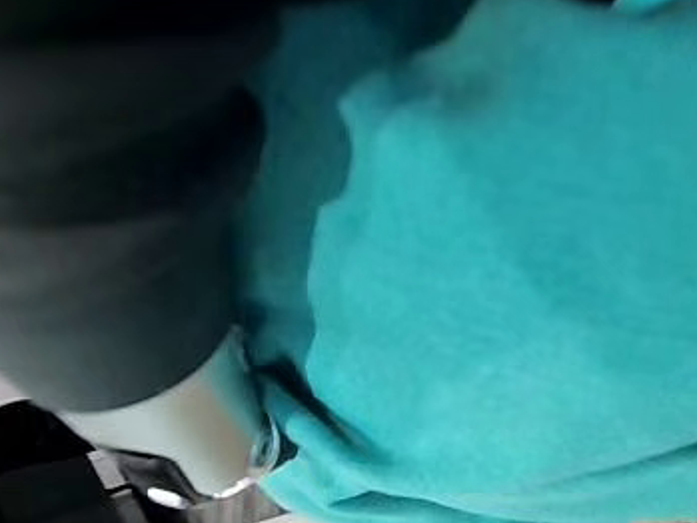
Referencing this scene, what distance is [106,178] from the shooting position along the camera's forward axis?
80 millimetres

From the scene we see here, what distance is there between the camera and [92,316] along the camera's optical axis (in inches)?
3.75

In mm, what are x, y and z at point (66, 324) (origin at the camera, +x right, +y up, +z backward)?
(-45, -10, -96)

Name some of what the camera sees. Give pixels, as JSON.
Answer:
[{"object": "teal cloth", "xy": [634, 254]}]

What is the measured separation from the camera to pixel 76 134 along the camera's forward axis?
0.074 meters

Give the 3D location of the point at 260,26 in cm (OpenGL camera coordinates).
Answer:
(-1.4, 3.8, -10.7)

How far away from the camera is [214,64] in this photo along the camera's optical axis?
9.0 cm

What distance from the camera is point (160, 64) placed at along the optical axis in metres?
0.074

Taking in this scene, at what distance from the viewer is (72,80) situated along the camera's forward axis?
7.0cm

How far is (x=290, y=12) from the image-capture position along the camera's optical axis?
0.094m

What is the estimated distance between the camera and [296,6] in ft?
0.378
